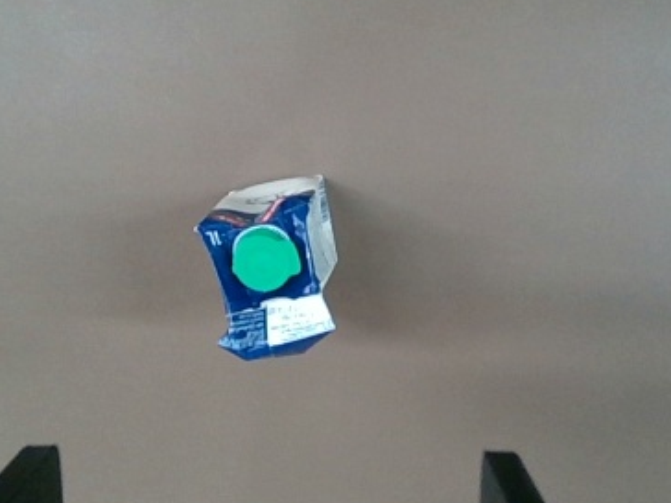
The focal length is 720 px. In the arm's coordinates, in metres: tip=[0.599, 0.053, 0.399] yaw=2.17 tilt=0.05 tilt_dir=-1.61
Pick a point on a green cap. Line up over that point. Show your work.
Green cap: pixel (266, 260)
Going straight down, the gripper lands at: (316, 286)
Gap right in the image ≈ -0.025 m
Gap up in the image ≈ 0.015 m
Image right, in the arm's axes = (cos(yaw), sin(yaw)) = (cos(2.17), sin(2.17)) = (-0.564, 0.826)
Image up, in the arm's axes = (-sin(yaw), cos(yaw)) = (-0.826, -0.564)
Move = gap right × image right + gap up × image up = -0.025 × (-0.564, 0.826) + 0.015 × (-0.826, -0.564) = (0.002, -0.029) m
New position = tip + move = (0.599, 0.053) + (0.002, -0.029) = (0.601, 0.024) m
Length of the move = √(0.002² + (-0.029)²) = 0.029 m
Lined up already (within 0.02 m)? 0.029 ≥ 0.02, so no
